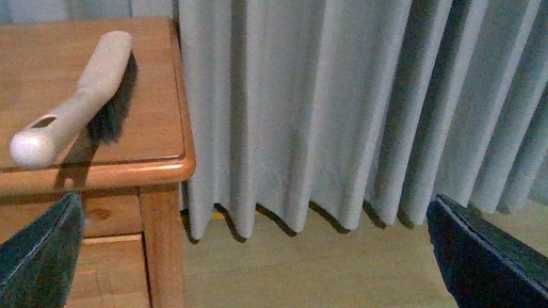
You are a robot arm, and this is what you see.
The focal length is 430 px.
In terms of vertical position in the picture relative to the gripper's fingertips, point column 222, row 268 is further down.
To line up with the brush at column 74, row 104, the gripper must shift left.
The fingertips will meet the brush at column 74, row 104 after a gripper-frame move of 11.6 cm left, 8.3 cm down and 20.3 cm forward.
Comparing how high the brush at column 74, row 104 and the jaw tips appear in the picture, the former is higher.
